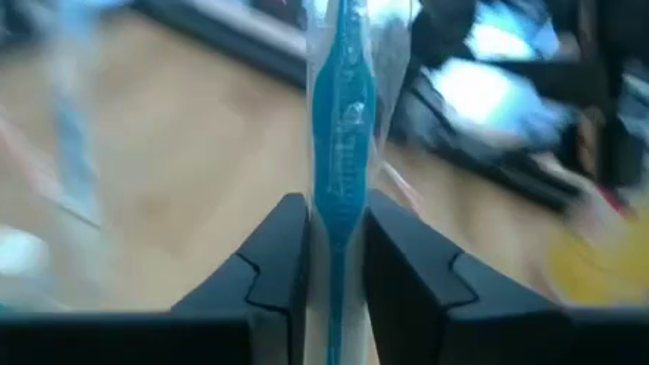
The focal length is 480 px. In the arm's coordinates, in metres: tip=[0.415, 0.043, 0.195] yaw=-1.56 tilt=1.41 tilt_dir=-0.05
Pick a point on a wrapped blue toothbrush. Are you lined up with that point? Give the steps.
Wrapped blue toothbrush: pixel (342, 133)
Going straight down, the gripper lands: below the image
Gap right in the image: about -0.009 m
Gap up in the image: about -0.010 m, after correcting for the viewing angle (in raw pixels, the point is above the landing spot)
Image right, in the arm's axes = (cos(yaw), sin(yaw)) = (cos(-1.56), sin(-1.56)) = (0.011, -1.000)
Image up, in the arm's axes = (-sin(yaw), cos(yaw)) = (1.000, 0.011)
Move = gap right * image right + gap up * image up = -0.009 * (0.011, -1.000) + (-0.010) * (1.000, 0.011) = (-0.010, 0.009) m
Target = tip + move = (0.415, 0.043) + (-0.010, 0.009) = (0.405, 0.052) m
Distance to move = sqrt((-0.010)^2 + 0.009^2) = 0.013 m
Lined up (within 0.02 m)? 0.013 < 0.02, so yes
